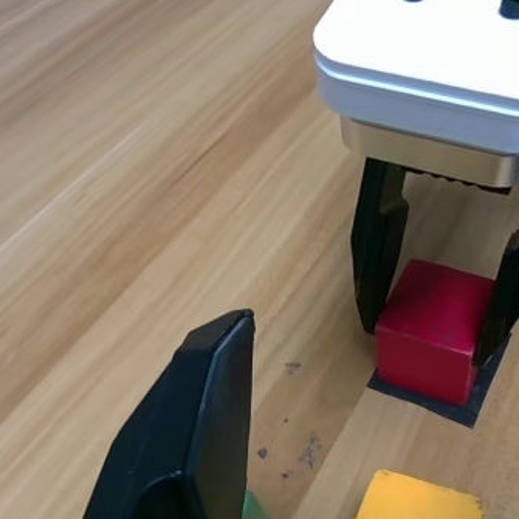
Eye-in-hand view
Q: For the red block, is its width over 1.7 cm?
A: Yes.
